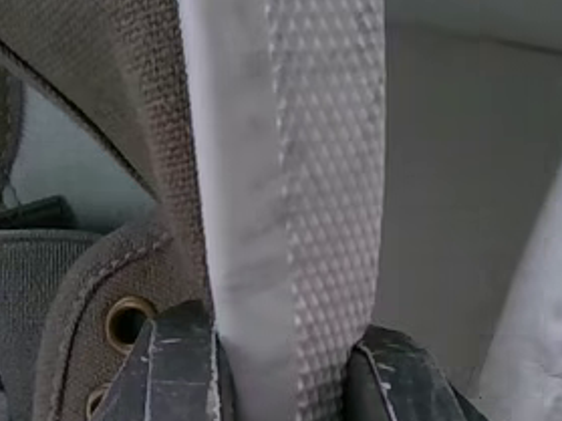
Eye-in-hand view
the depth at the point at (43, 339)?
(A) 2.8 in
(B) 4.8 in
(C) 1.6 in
(B)

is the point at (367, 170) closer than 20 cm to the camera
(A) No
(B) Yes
(B)

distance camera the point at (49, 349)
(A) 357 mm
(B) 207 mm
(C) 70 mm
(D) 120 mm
(D)

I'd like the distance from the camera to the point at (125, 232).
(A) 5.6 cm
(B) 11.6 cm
(B)

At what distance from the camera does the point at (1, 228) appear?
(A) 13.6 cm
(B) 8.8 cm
(A)

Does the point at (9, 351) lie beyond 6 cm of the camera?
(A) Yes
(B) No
(A)

